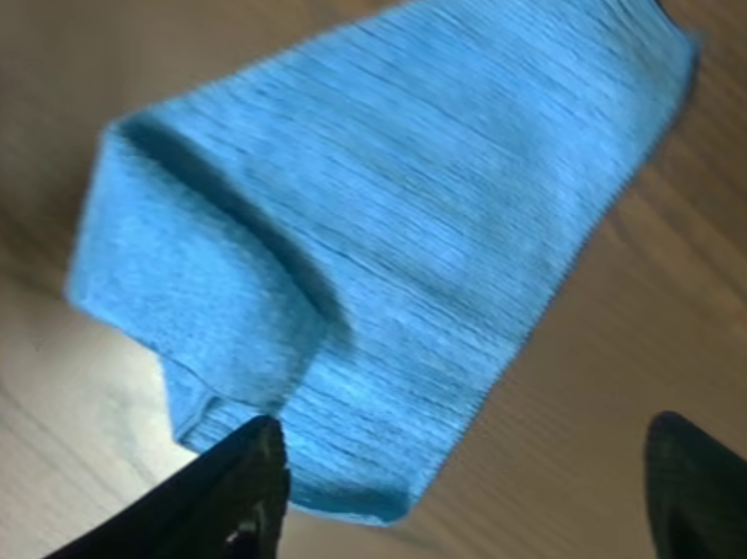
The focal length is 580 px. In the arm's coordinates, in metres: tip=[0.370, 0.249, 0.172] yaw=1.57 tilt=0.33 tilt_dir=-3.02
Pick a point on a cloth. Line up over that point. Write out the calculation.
Cloth: at (346, 204)
Spot straight below the gripper: (475, 283)
Error right in the picture ~ -0.061 m
Error up in the picture ~ 0.037 m
Picture right, in the arm's axes = (cos(yaw), sin(yaw)) = (cos(1.57), sin(1.57)) = (0.001, 1.000)
Picture up, in the arm's axes = (-sin(yaw), cos(yaw)) = (-1.000, 0.001)
Move = error right * picture right + error up * picture up = -0.061 * (0.001, 1.000) + 0.037 * (-1.000, 0.001) = (-0.037, -0.061) m
Target = tip + move = (0.370, 0.249) + (-0.037, -0.061) = (0.333, 0.188) m
Length of the move = sqrt((-0.037)**2 + (-0.061)**2) = 0.071 m
Lined up before moving (within 0.02 m)? 0.071 >= 0.02, so no
